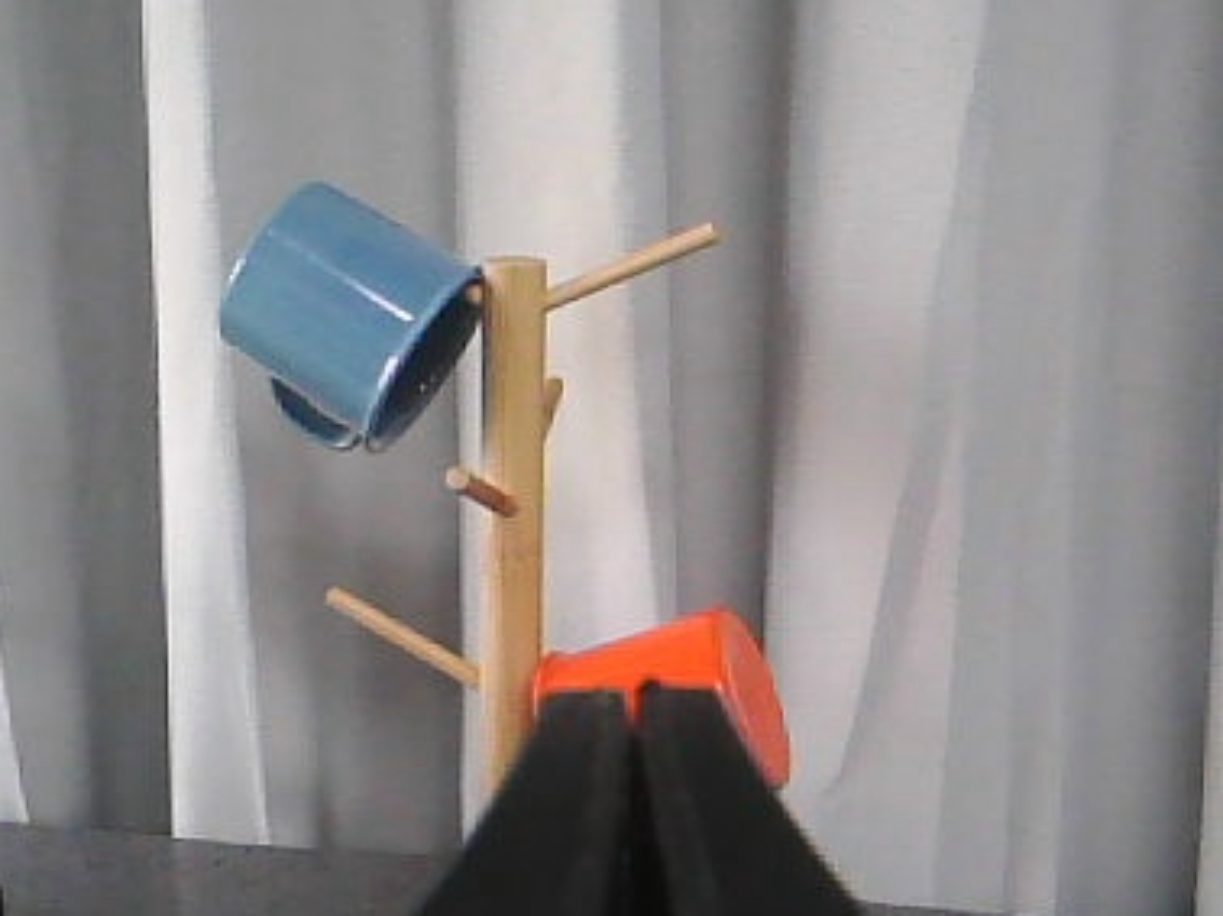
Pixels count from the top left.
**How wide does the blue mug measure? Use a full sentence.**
The estimated width of the blue mug is 0.083 m.

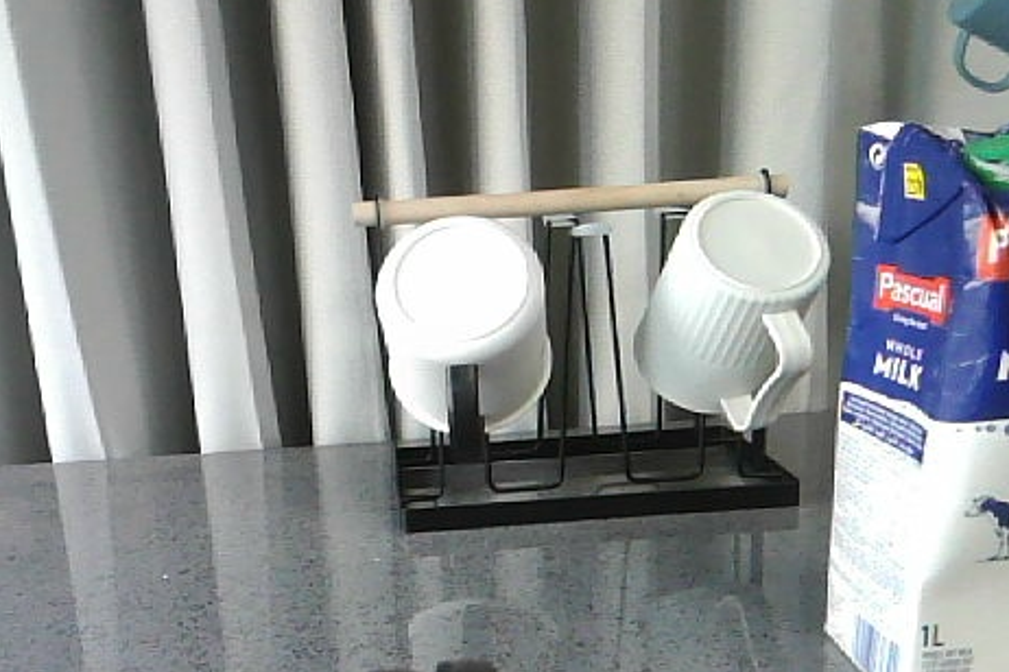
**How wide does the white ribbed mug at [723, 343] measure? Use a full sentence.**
The estimated width of the white ribbed mug at [723, 343] is 0.082 m.

